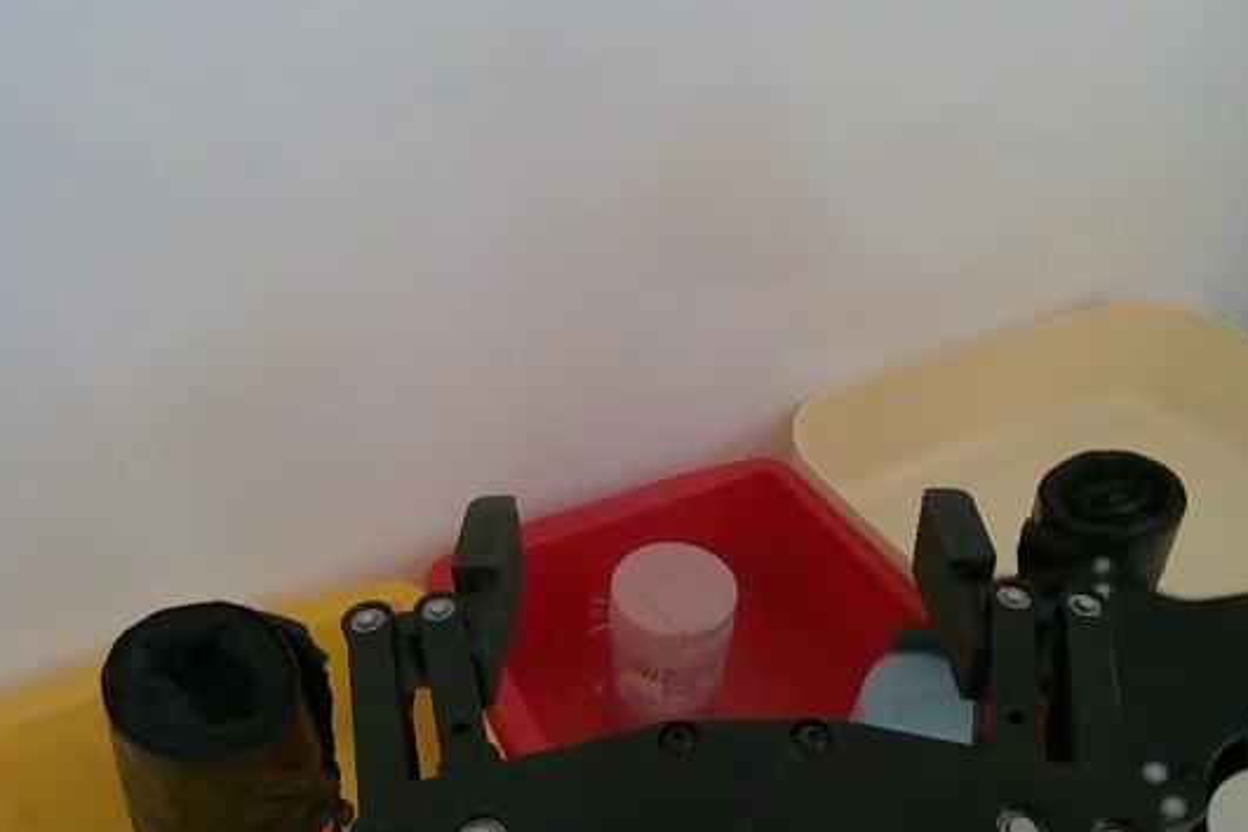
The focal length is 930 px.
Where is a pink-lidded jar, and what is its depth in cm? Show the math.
Pixel: (666, 624)
Edges: (609, 633), (732, 633)
Span in the image = 732 - 609 = 123 px
Real span ~ 4.9 cm
Depth = focal length * real span / span in the image = 930 * 4.9 / 123 = 37.0 cm
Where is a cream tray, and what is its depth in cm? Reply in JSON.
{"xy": [1166, 386], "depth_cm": 67.8}
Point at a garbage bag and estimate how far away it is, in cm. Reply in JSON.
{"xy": [229, 819], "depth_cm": 21.9}
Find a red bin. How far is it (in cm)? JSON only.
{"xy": [753, 513], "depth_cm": 47.2}
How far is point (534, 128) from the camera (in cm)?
32.1
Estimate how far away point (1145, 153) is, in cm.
57.3
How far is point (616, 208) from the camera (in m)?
0.362
